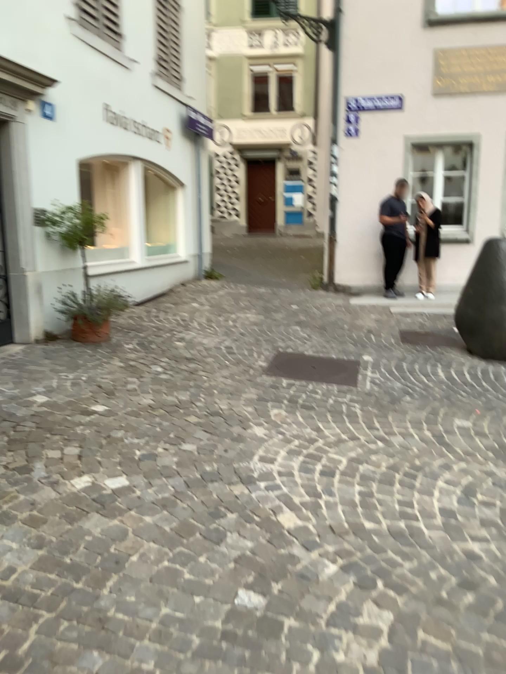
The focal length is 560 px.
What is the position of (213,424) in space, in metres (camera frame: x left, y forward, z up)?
(0.27, 3.68, -0.59)

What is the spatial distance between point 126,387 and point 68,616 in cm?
245

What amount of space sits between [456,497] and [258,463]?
1.09m

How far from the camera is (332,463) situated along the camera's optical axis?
325 cm

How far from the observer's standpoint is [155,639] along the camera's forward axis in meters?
1.83

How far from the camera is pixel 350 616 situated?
203cm

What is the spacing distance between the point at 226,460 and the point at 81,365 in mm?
2084

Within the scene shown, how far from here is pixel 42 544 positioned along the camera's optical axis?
225cm

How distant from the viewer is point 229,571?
2201mm

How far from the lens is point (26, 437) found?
10.5ft

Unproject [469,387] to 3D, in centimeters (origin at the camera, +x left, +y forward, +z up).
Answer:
(-190, 491, -46)

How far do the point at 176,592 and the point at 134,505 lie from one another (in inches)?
24.2

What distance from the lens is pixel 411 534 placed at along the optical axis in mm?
2623

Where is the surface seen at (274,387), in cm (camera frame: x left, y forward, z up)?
(-16, 456, -43)

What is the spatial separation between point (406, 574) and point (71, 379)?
2.96m

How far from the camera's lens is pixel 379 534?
2584 millimetres

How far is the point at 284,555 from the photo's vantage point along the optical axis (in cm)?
234

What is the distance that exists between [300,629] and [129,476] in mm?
1248
